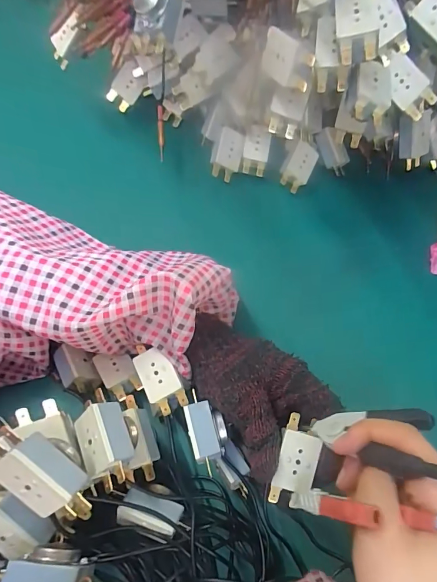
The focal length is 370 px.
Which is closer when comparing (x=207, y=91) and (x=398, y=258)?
(x=398, y=258)

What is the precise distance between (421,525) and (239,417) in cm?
12.5

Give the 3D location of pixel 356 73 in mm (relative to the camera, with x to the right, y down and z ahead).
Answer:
(106, -155, 290)

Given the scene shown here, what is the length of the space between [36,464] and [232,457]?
0.123 meters

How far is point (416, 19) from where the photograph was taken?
30.9 centimetres

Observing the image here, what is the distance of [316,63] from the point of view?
294 mm

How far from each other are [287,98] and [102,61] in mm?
248

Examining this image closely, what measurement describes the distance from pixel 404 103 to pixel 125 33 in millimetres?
288

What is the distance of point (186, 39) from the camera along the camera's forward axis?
1.462 ft

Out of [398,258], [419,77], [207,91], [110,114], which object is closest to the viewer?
[419,77]

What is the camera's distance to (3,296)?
265 millimetres

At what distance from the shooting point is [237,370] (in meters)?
0.250

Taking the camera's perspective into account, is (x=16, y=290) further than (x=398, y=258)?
No

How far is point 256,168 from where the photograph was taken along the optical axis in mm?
432

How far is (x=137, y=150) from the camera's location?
0.521 meters

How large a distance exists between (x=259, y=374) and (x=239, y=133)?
0.287 meters

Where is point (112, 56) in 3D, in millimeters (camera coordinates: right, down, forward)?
(-103, -239, 463)

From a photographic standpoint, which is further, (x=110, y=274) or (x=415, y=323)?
(x=415, y=323)

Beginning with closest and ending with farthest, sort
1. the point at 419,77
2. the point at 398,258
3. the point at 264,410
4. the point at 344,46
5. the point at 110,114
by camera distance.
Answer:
the point at 264,410 → the point at 344,46 → the point at 419,77 → the point at 398,258 → the point at 110,114

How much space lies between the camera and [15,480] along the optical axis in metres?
0.189

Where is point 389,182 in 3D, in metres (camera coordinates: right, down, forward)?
(0.198, -0.118, 0.418)

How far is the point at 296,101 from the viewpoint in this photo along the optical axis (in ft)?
1.049

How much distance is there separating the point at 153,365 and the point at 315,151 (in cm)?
28.9
